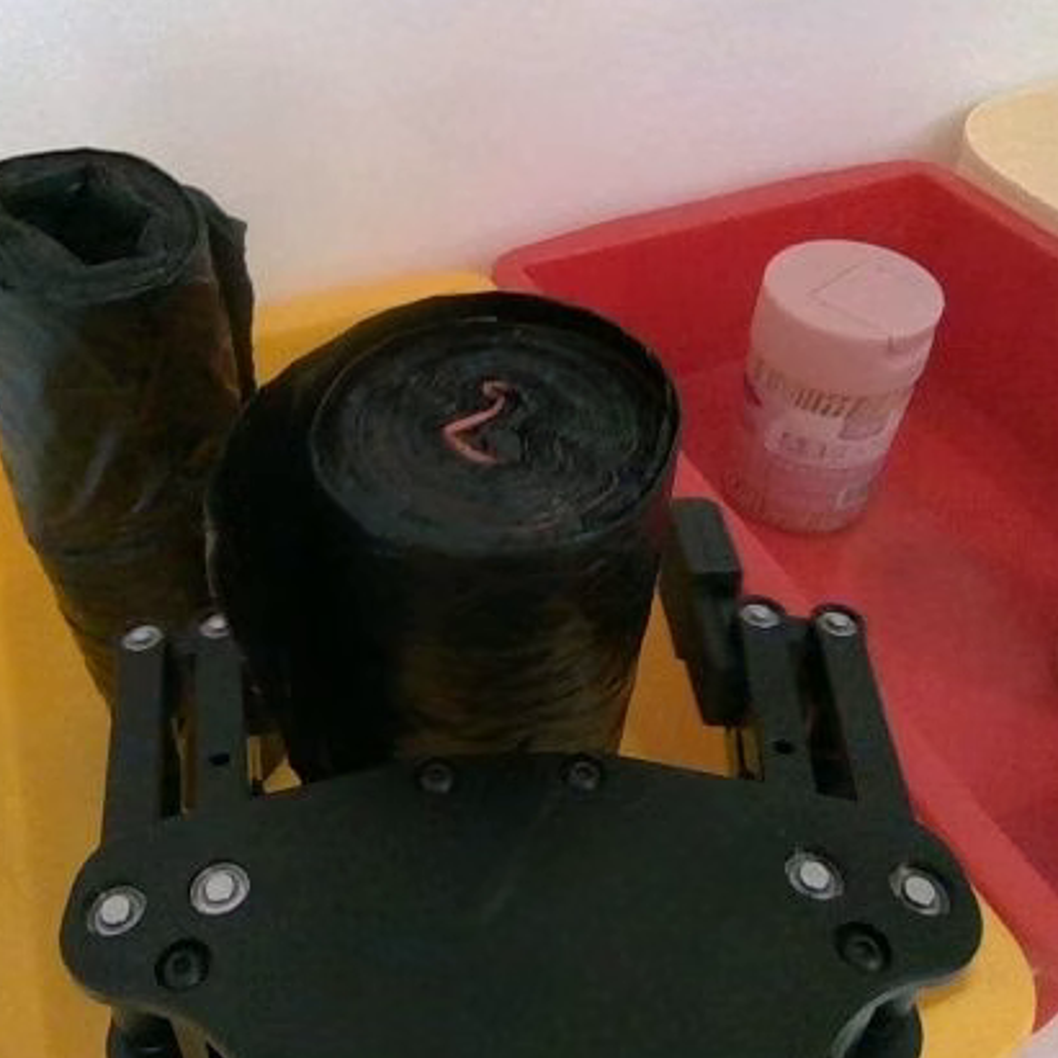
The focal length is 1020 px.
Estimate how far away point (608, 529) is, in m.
0.109
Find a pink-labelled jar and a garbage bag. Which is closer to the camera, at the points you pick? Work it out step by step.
Pink-labelled jar: pixel (848, 315), depth ≈ 28.2 cm
Garbage bag: pixel (99, 271), depth ≈ 15.8 cm
Compare the depths: 15.8 < 28.2
Closer to the camera: garbage bag
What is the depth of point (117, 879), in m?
0.106
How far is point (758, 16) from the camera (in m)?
0.331
